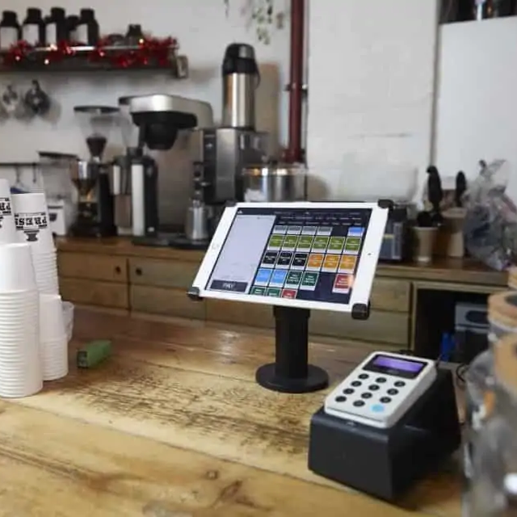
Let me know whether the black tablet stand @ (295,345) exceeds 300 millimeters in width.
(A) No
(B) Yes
(A) No

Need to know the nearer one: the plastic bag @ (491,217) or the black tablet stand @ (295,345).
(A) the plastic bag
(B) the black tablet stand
(B) the black tablet stand

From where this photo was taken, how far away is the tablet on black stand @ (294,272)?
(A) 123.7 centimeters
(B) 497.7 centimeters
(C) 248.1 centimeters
(A) 123.7 centimeters

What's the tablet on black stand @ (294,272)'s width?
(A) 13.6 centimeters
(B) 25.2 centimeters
(B) 25.2 centimeters

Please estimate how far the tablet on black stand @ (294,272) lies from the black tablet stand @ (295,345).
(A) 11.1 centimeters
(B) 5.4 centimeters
(A) 11.1 centimeters

